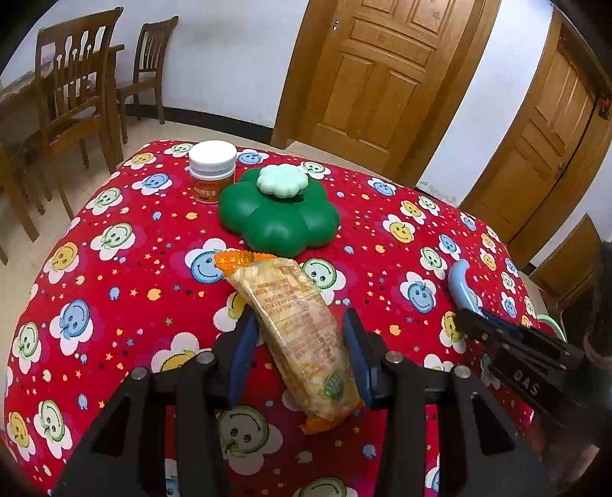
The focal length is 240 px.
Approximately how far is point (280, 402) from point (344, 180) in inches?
8.96

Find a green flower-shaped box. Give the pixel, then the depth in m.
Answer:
[279,226], 0.156 m

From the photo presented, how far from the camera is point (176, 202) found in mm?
176

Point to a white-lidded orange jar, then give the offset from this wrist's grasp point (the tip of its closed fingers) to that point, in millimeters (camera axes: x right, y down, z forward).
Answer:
[212, 172], offset (-70, -97, 34)

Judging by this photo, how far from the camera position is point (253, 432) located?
89mm

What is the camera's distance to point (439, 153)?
114.5cm

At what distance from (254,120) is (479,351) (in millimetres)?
1629

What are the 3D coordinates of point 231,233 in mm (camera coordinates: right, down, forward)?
(-54, -15, 170)

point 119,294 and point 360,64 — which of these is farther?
point 360,64

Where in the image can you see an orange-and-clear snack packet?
(295, 314)

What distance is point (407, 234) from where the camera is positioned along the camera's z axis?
0.722 ft

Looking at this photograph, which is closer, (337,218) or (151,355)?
(151,355)

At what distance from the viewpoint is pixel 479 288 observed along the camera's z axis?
201mm

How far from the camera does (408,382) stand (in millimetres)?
62

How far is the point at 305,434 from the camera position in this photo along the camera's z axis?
9.4 centimetres

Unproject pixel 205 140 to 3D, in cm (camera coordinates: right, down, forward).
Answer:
(-65.5, -75.8, 135.4)

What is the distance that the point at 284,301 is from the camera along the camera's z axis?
0.11 meters

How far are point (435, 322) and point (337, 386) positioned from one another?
110mm

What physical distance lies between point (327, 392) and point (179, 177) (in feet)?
0.71
